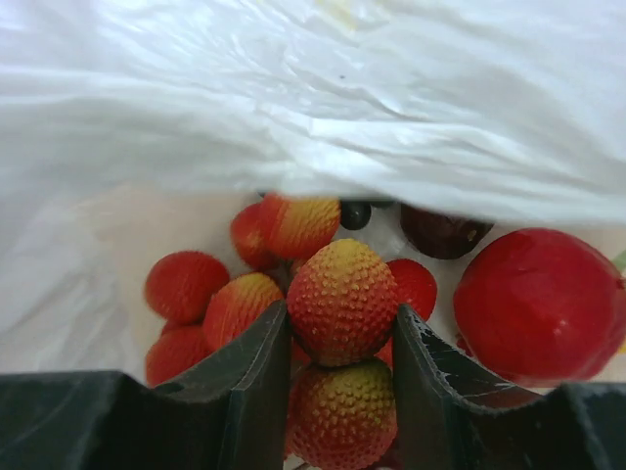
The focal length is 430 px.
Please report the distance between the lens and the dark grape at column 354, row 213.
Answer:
approximately 21.5 cm
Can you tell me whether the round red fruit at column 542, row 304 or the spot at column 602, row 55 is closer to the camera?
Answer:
the round red fruit at column 542, row 304
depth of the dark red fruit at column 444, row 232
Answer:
approximately 20.4 cm
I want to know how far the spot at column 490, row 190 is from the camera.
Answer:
approximately 23.6 cm
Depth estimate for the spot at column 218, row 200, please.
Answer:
approximately 25.7 cm
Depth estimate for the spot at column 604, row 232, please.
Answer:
approximately 22.6 cm
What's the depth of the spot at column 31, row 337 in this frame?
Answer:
approximately 26.9 cm
